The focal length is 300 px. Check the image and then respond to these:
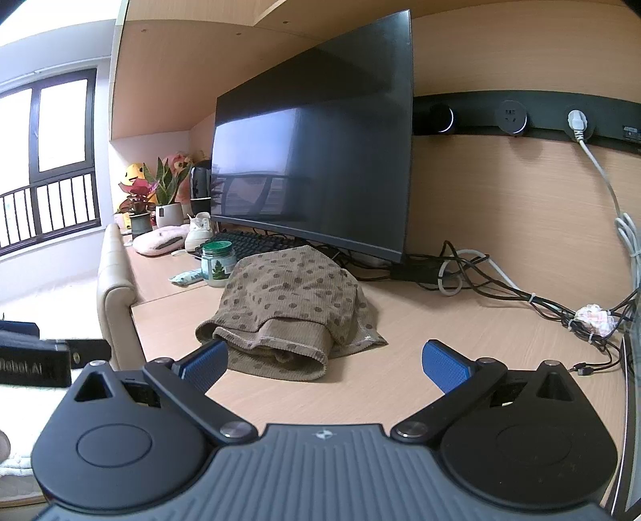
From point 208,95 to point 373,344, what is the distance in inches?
46.15

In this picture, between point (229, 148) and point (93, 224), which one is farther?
point (93, 224)

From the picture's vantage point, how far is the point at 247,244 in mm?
700

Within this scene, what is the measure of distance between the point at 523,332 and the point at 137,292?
0.74 m

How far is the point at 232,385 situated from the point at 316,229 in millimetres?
327

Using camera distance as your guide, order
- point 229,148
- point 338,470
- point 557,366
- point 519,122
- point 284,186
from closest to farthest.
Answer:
point 338,470 < point 557,366 < point 519,122 < point 284,186 < point 229,148

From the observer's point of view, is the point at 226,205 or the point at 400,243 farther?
the point at 226,205

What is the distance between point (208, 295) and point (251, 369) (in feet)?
0.86

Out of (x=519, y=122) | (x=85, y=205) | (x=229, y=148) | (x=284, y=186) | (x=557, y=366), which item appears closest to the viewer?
(x=557, y=366)

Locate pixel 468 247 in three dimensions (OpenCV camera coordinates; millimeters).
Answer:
(281, -52, 538)

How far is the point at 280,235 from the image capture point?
0.72m

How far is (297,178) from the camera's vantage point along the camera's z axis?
56.5cm

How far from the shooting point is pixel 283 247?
636 mm

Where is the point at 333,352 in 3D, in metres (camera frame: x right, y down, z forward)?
(0.010, 0.097, 0.357)

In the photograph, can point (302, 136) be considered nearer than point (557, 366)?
No

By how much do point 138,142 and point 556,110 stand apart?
204.1 centimetres

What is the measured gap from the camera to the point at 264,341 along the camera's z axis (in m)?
0.32

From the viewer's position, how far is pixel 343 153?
0.47 meters

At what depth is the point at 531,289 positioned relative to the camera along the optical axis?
0.45 metres

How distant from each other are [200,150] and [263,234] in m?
1.09

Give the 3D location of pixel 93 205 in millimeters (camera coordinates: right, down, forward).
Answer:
(-2053, -604, 2009)

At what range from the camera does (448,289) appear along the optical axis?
527mm

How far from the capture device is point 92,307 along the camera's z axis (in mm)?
1092
